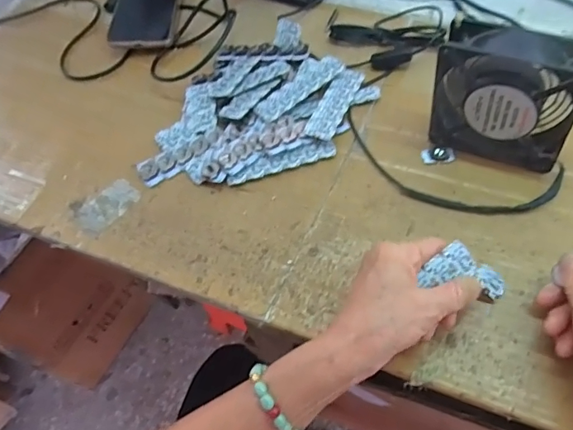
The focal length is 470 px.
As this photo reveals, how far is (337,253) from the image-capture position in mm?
406

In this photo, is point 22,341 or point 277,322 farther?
point 22,341

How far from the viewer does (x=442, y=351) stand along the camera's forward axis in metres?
0.35

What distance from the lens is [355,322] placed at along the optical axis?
1.010ft

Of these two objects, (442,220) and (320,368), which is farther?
(442,220)

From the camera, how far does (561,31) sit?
51.4 cm

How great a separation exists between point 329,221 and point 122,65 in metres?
0.34

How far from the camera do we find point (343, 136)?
0.48 m

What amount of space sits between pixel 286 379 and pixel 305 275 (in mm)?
110

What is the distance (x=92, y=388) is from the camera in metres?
1.22

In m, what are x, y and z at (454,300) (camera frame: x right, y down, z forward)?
(0.119, 0.060, 0.320)

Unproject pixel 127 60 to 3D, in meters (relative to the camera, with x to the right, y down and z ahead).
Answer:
(-0.185, -0.185, 0.595)

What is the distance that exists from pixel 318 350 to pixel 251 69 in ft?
1.09

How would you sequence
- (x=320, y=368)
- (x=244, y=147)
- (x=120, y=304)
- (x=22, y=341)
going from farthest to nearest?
(x=120, y=304), (x=22, y=341), (x=244, y=147), (x=320, y=368)

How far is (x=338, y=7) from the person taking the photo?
0.59m

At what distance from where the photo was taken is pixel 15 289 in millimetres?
907

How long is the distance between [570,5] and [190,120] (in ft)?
1.57

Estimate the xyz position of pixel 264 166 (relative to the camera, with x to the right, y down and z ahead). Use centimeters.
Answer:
(-1.8, -4.7, 46.7)

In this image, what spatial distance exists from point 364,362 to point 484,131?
236 mm

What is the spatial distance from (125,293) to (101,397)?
0.858 ft

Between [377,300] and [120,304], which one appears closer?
[377,300]

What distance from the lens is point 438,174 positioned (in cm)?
43.0

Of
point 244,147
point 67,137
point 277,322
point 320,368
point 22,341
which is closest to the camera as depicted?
point 320,368
